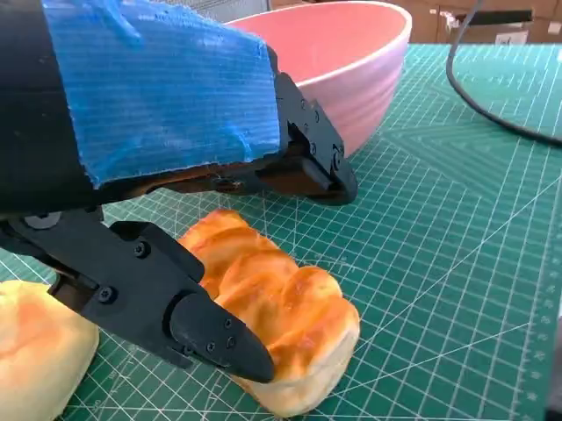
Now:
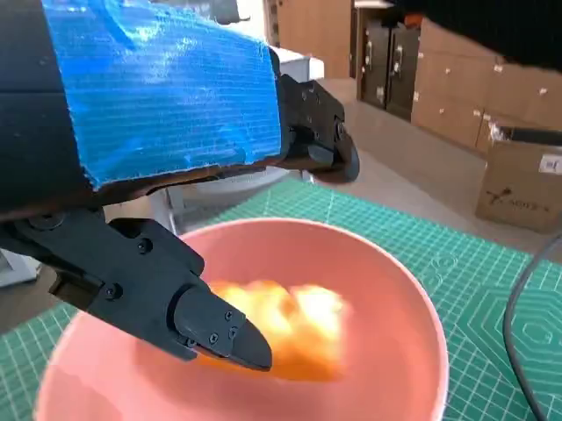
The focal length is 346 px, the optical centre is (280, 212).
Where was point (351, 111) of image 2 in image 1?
hidden
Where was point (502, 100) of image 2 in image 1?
out of view
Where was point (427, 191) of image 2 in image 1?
hidden
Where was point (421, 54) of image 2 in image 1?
out of view
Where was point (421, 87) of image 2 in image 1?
out of view
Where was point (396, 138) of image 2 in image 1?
hidden
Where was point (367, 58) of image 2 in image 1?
out of view
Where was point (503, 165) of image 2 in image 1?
hidden
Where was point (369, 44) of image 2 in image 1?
out of view
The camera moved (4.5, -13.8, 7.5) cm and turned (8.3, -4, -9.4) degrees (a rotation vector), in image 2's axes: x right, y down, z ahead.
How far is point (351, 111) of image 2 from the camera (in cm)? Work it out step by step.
In image 1: hidden, so can't triangulate
Depth ≈ 301.3 cm
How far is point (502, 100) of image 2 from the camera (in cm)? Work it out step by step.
In image 1: out of view, so can't triangulate
Depth ≈ 180.3 cm
